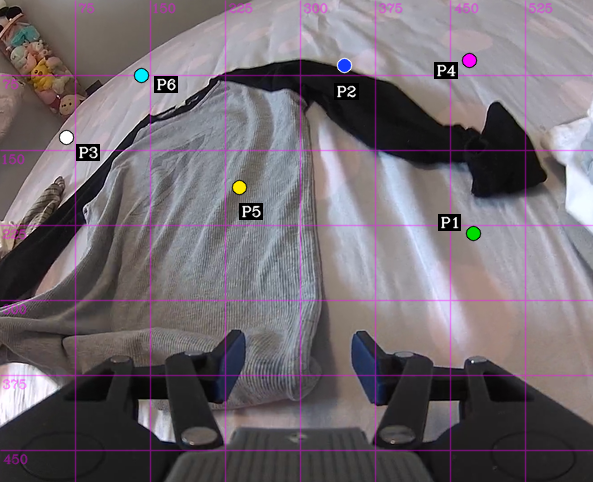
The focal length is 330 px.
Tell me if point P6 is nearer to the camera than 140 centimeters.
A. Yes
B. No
A. Yes
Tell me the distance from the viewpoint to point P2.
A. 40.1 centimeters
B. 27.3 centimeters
A. 40.1 centimeters
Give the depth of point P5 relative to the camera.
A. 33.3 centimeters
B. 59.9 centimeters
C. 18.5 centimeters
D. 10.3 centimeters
A. 33.3 centimeters
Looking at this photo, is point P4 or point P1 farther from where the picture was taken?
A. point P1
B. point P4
B. point P4
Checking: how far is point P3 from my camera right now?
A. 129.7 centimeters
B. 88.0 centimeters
B. 88.0 centimeters
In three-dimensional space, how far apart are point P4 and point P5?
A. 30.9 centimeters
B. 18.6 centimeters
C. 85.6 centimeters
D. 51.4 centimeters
A. 30.9 centimeters
